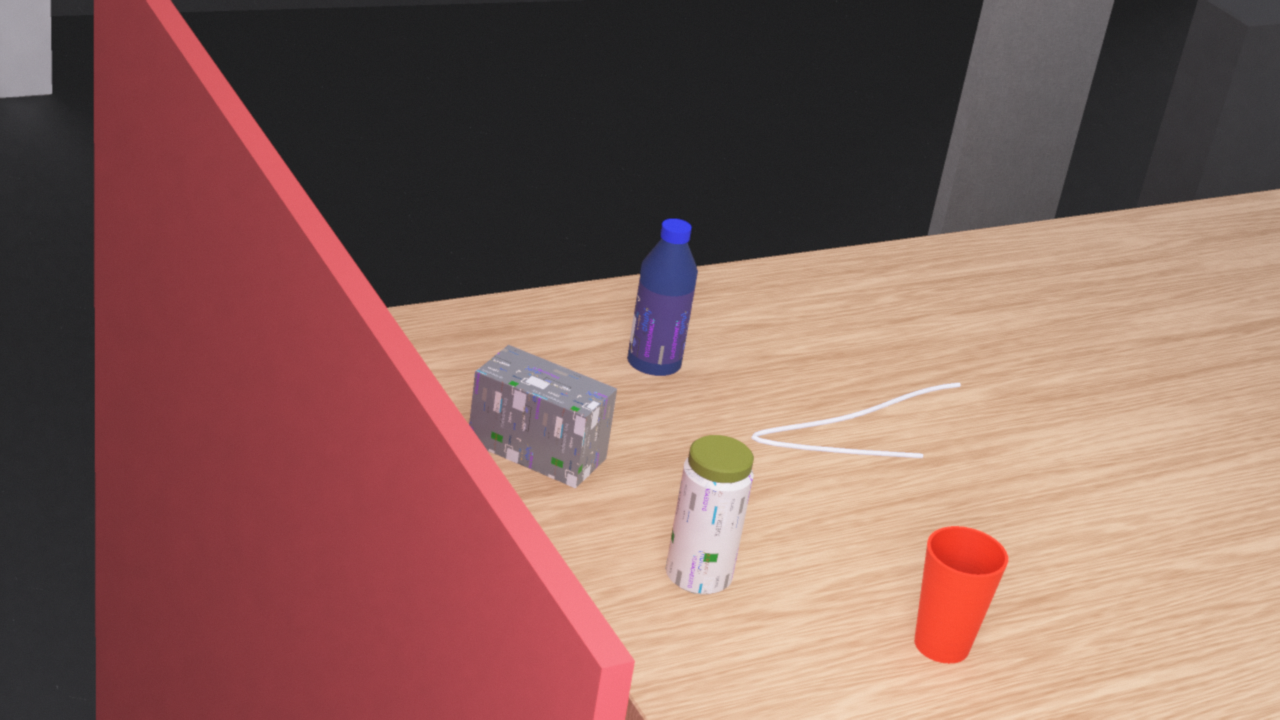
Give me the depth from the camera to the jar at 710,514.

Roughly 1.84 m.

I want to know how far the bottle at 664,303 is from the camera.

Around 2.16 m.

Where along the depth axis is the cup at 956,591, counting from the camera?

Around 1.81 m.

